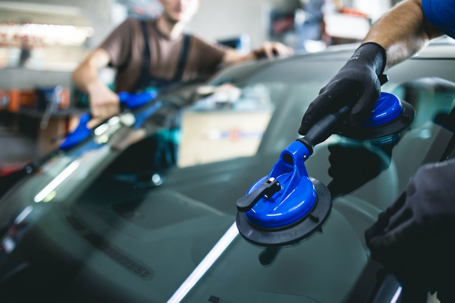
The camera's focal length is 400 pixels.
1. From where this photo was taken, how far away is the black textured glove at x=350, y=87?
The camera is 21.5 in from the black textured glove at x=350, y=87.
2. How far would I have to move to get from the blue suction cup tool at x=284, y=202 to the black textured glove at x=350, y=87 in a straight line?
Somewhere around 7.2 in.
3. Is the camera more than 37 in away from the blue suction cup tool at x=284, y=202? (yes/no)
No.
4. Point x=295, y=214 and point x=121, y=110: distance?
That's roughly 27.3 in.
